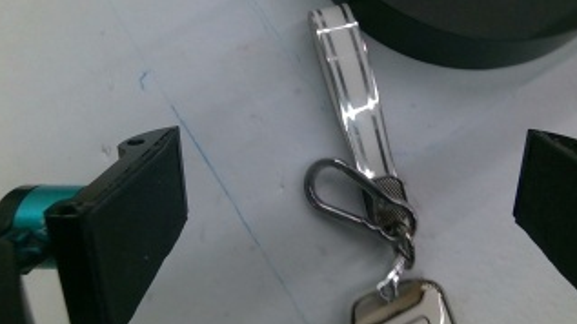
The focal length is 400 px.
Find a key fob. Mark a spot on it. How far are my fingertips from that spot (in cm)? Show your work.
Where the fingertips would meet: pixel (345, 153), depth ≈ 11.4 cm
Key fob: pixel (408, 321), depth ≈ 13.7 cm
Forward = object depth − fingertip depth = 13.7 − 11.4 = 2.3 cm
Right of the fingertips ≈ 2.4 cm
Down from the fingertips ≈ 6.0 cm
Total distance = √(forward² + right² + down²) = √(2.3² + 2.4² + 6.0²) = 6.9 cm
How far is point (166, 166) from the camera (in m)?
0.090
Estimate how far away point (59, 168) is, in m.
0.162
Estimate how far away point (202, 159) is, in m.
0.163
